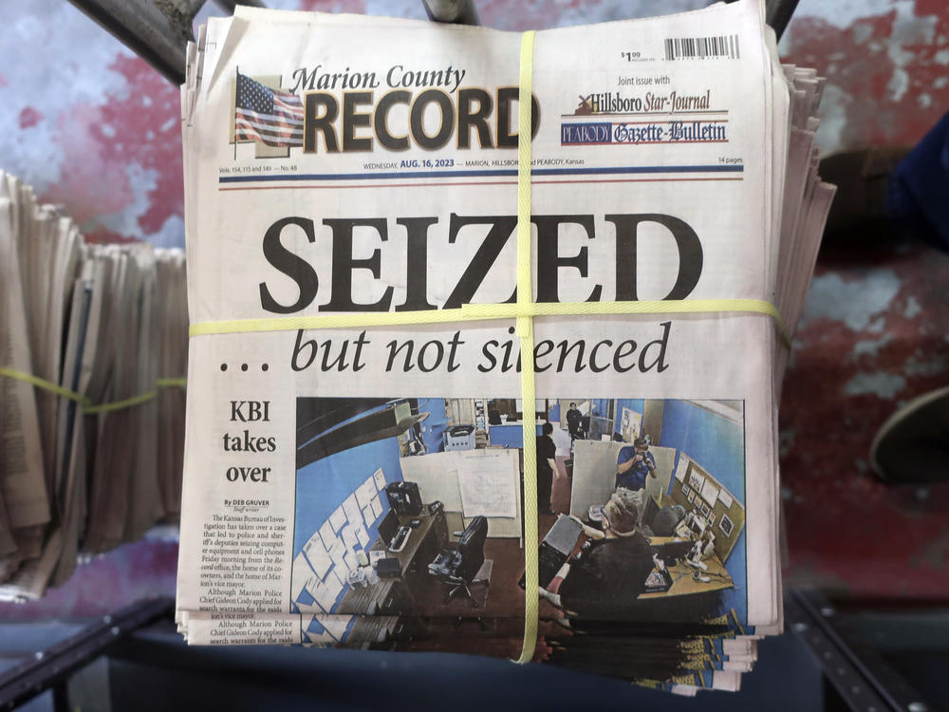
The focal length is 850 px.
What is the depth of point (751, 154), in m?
0.409
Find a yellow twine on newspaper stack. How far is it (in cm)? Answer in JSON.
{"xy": [525, 347], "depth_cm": 41.3}
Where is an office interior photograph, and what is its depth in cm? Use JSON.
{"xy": [466, 508], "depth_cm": 42.0}
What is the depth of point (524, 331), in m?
0.413
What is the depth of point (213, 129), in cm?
43.1
